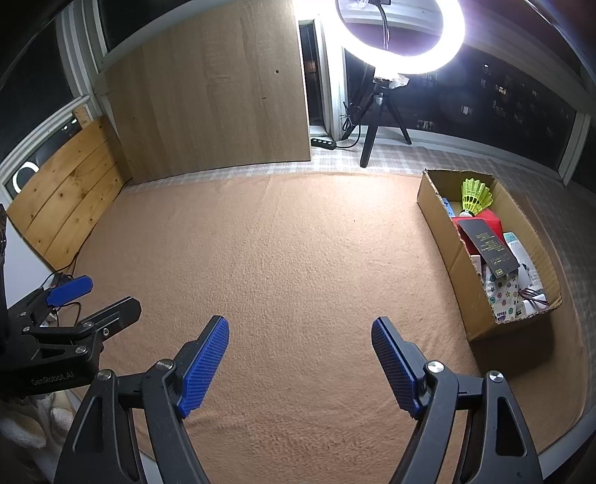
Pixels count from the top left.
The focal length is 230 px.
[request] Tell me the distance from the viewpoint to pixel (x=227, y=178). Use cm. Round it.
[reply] 47 centimeters.
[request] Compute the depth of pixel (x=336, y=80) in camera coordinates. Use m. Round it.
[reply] 0.39 meters.
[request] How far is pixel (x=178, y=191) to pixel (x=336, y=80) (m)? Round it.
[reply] 0.45 meters.
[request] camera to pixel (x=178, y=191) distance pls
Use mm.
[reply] 479 millimeters.
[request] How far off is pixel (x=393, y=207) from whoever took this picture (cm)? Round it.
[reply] 35 centimeters.
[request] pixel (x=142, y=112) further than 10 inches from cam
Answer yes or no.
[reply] Yes.
